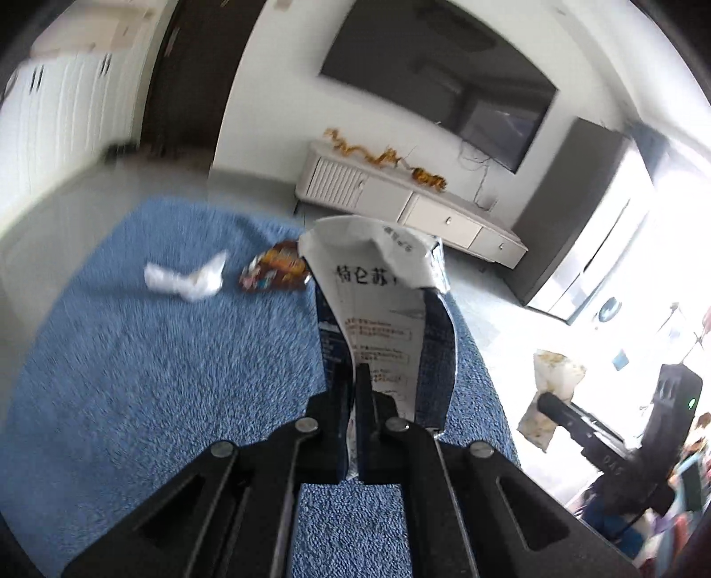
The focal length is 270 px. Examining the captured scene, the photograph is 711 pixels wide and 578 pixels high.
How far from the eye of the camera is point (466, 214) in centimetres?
166.2

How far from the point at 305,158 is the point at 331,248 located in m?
1.689

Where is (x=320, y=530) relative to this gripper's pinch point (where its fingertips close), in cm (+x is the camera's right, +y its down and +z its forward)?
(-2.4, 14.9, 2.9)

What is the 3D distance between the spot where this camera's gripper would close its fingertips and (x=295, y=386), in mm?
144

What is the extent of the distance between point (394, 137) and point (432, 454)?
70.66 inches

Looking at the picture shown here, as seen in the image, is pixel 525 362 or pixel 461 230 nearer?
pixel 525 362

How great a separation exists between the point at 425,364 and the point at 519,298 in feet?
7.531

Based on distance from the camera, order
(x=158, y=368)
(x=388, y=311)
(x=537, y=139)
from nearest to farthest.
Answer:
(x=388, y=311), (x=158, y=368), (x=537, y=139)

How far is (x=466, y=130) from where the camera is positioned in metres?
1.453

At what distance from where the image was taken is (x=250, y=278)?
13.07 inches

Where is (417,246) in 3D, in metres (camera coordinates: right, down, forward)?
(0.027, -0.022, 0.107)

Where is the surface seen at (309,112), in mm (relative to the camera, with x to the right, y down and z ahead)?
(-249, -1112, 1328)

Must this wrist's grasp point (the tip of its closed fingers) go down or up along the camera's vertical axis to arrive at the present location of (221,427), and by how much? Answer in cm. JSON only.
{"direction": "down", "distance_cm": 7.4}

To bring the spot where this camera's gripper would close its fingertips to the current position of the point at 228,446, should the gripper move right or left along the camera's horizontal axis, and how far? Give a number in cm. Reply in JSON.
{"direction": "left", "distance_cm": 3.6}

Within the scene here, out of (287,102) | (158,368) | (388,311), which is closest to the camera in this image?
(388,311)

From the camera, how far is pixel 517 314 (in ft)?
5.883

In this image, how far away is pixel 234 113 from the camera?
126.1 cm

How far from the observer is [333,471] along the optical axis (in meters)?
0.065

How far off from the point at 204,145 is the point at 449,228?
206.7 cm

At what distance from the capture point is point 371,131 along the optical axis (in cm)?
144.5

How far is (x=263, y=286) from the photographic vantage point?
333mm

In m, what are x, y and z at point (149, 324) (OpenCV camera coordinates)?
(-0.212, 0.026, 0.229)

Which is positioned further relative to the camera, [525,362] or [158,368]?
[525,362]

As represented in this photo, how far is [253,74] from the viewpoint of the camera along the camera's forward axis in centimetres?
111.0

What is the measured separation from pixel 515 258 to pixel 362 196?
1.405 metres

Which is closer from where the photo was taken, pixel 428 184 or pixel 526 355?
pixel 526 355

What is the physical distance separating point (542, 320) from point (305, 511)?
8.102 ft
